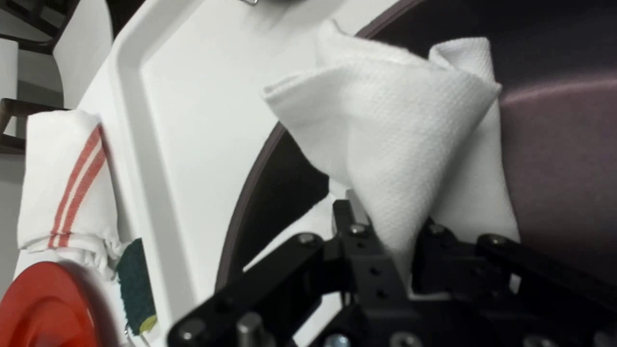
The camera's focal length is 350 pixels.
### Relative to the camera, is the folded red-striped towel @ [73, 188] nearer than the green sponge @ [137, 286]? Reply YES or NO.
NO

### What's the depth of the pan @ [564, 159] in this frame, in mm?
158 millimetres

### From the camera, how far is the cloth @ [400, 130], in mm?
122 millimetres

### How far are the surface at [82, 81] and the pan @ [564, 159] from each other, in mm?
1333 millimetres

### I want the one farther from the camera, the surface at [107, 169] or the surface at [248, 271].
the surface at [107, 169]

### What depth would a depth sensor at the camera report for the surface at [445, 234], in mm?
127 millimetres

